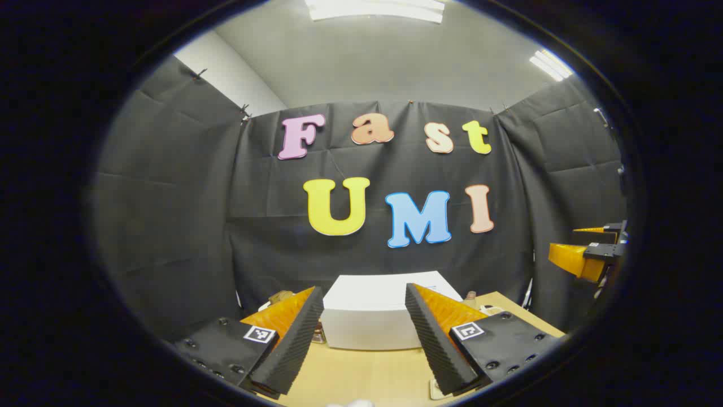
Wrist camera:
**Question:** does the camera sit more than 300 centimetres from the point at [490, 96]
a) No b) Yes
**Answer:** a

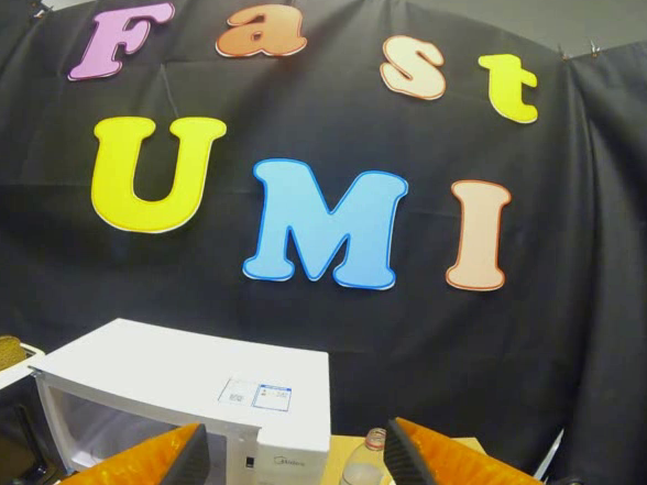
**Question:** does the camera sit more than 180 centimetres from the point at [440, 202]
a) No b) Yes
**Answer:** a

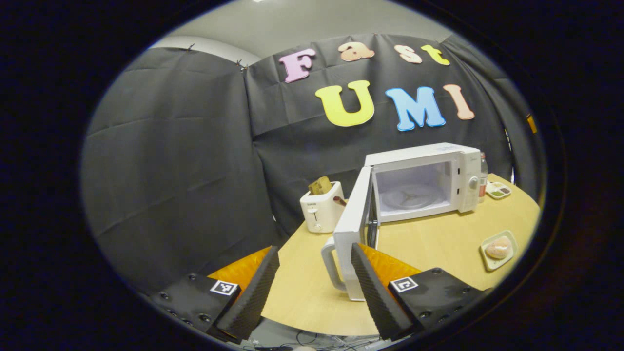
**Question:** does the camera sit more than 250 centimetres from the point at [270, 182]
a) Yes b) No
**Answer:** b

